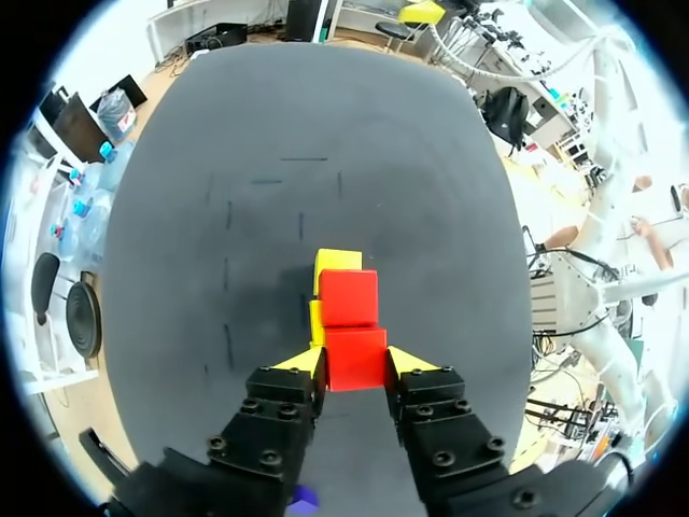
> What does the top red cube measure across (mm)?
29 millimetres
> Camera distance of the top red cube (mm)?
115 millimetres
